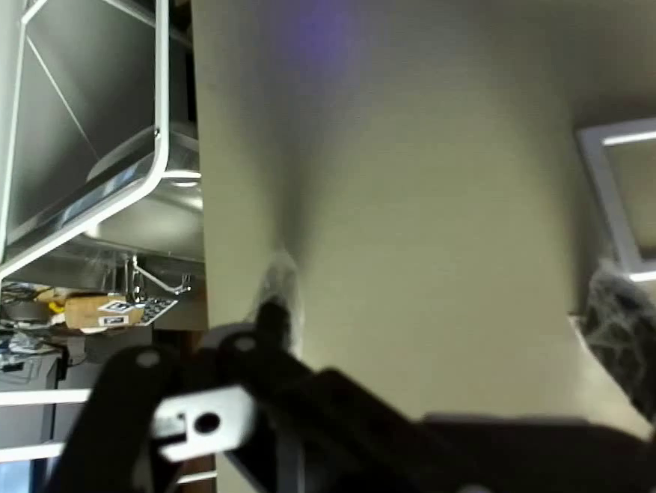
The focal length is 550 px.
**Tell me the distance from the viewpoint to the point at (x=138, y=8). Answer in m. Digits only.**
1.404

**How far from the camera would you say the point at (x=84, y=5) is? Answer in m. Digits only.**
1.288

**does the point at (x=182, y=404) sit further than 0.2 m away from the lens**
no

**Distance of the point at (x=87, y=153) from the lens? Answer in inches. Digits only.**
45.1

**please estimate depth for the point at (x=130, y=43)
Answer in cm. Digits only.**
136.6

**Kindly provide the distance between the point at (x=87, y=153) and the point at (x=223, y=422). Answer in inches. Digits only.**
45.9

